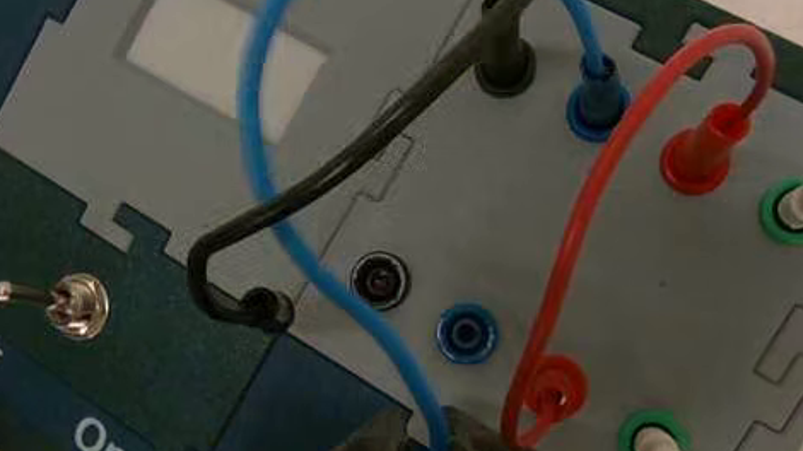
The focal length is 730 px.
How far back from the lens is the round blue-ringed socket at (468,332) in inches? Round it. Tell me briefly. Close to 6 inches.
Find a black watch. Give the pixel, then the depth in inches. No black watch in view, so I can't say.
